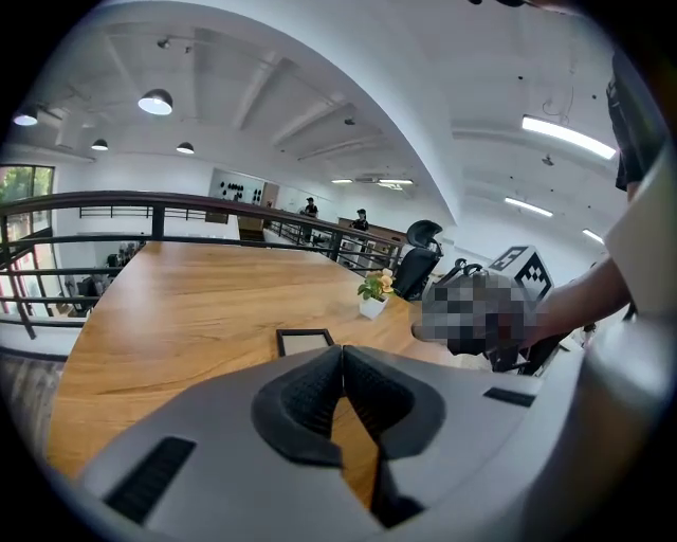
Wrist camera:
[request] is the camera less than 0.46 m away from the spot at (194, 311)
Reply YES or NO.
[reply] YES.
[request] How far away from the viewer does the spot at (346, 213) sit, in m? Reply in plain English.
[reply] As far as I can tell, the spot at (346, 213) is 5.7 m from the camera.
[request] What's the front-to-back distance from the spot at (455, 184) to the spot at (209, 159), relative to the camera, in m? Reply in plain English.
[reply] The distance from the camera to the spot at (209, 159) exceeds that to the spot at (455, 184) by 0.6 m.
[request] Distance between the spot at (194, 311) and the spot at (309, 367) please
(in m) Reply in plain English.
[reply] The 3D distance between the spot at (194, 311) and the spot at (309, 367) comes to 0.3 m.
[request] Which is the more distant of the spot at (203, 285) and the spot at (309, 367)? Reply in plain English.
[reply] Between the spot at (203, 285) and the spot at (309, 367), the greater distance from the camera belongs to the spot at (203, 285).
